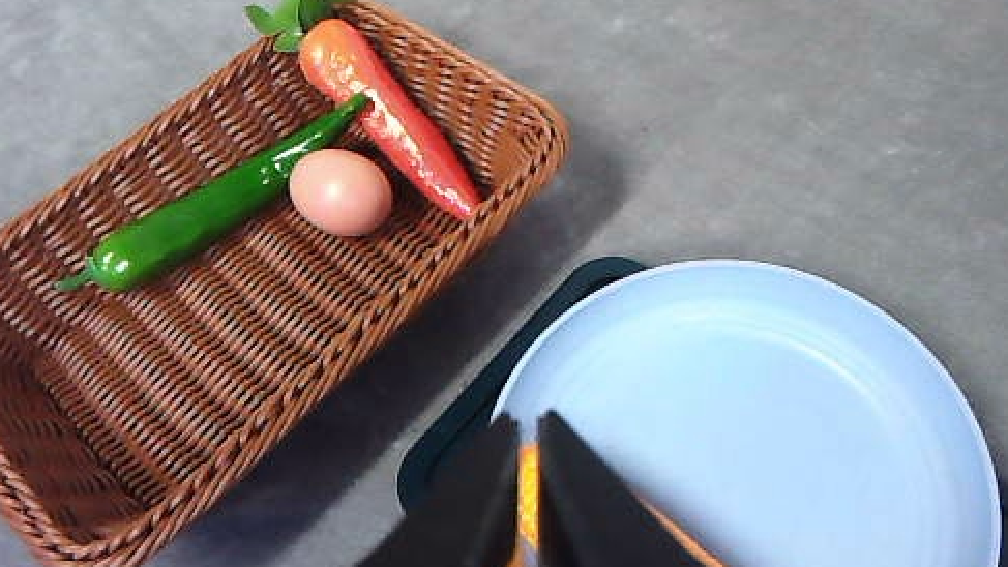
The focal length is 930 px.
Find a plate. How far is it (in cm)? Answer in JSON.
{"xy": [752, 394], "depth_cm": 41.6}
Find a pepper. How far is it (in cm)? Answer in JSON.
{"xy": [150, 247], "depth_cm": 46.8}
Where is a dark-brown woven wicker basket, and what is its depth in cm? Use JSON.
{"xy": [104, 412], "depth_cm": 45.5}
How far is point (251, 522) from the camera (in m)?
0.42
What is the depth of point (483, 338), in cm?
46.1
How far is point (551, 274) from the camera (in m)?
0.48
